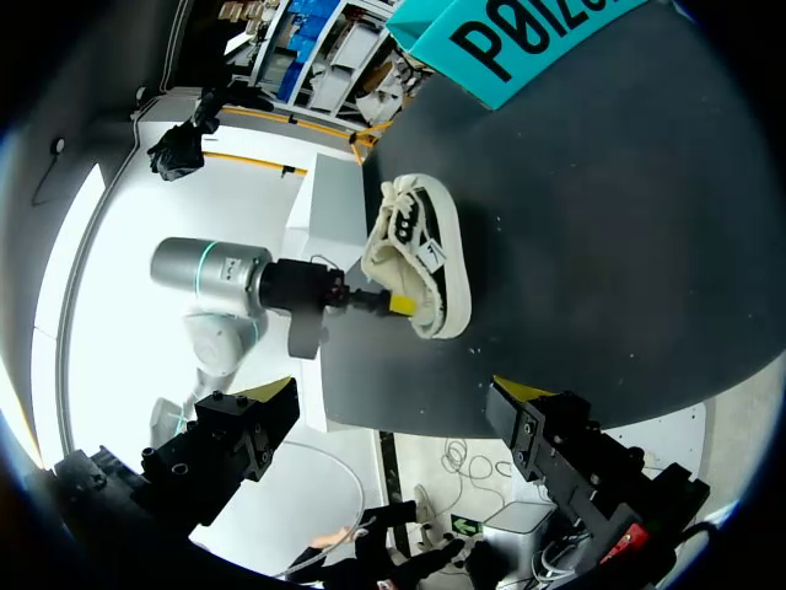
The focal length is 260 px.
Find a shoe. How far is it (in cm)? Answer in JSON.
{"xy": [413, 255], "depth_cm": 29.8}
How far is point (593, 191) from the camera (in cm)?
18.2
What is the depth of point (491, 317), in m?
0.283
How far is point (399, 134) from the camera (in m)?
0.522
